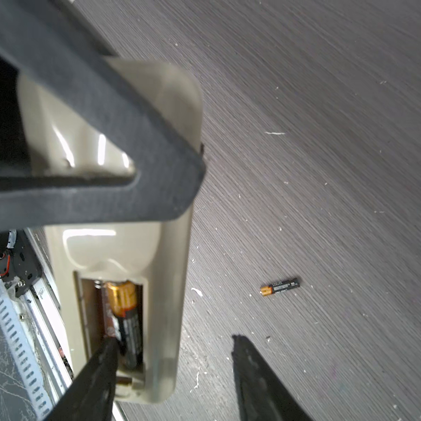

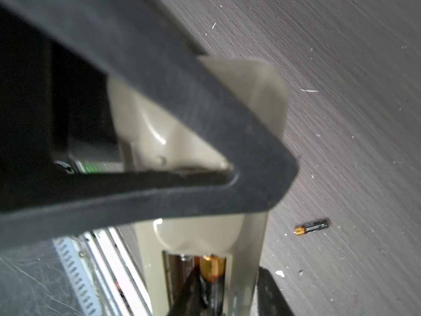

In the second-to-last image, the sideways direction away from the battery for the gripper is right.
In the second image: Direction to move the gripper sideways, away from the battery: left.
